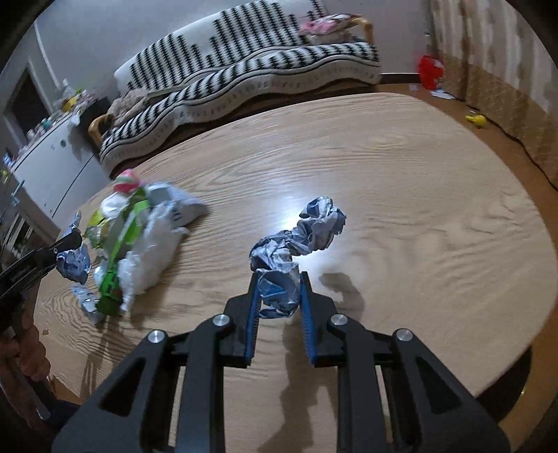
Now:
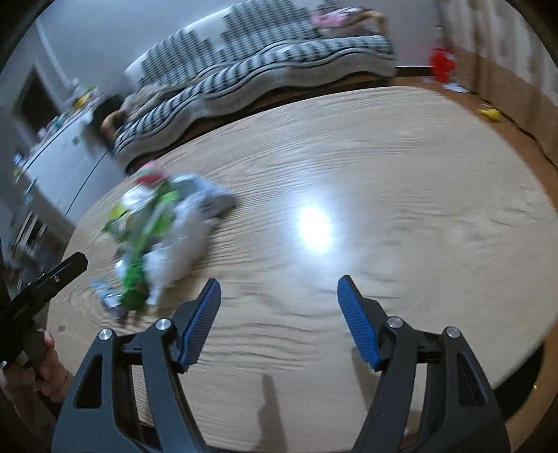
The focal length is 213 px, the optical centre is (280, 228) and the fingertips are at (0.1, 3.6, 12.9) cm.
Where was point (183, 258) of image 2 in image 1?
[154, 266]
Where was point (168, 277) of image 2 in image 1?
[139, 284]
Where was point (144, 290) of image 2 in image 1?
[117, 296]
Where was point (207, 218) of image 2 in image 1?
[178, 226]
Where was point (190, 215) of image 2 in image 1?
[161, 223]
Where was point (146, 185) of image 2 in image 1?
[123, 193]
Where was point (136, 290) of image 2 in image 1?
[110, 296]
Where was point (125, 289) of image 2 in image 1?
[100, 295]
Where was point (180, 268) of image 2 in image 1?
[151, 276]
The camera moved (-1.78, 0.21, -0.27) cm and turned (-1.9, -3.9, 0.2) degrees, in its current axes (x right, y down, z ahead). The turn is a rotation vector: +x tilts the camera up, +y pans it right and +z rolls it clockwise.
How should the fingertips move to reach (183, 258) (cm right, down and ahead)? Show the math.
Match in image 1: (154, 266)
Lens distortion: too large to triangulate
Depth by eye ≈ 21.7 cm
Right of the camera ≈ -10.7 cm
Down from the camera ≈ 3.4 cm
Offset = (right, down, depth) - fingertips = (-10.7, 3.4, 21.7) - (0.1, 3.6, 12.9) = (-10.8, -0.2, 8.8) cm
Is that point where the fingertips would close? no
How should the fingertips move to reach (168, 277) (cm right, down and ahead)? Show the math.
Match in image 1: (139, 284)
Lens distortion: too large to triangulate
Depth by eye ≈ 20.0 cm
Right of the camera ≈ -12.0 cm
Down from the camera ≈ 5.2 cm
Offset = (right, down, depth) - fingertips = (-12.0, 5.2, 20.0) - (0.1, 3.6, 12.9) = (-12.1, 1.6, 7.1) cm
Is that point where the fingertips would close? no
